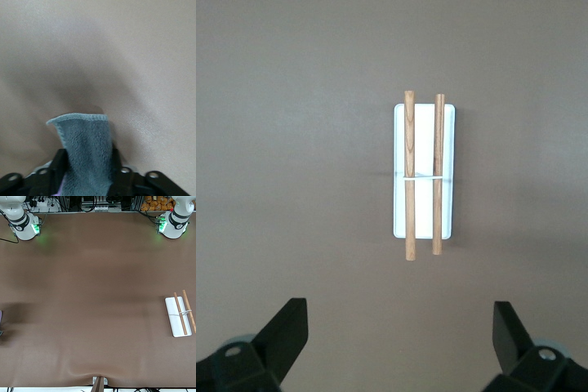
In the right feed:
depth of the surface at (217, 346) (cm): 67.6
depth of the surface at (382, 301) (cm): 61.8
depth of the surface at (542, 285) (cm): 57.2
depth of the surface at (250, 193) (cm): 62.3
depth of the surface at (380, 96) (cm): 56.7
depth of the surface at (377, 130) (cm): 57.6
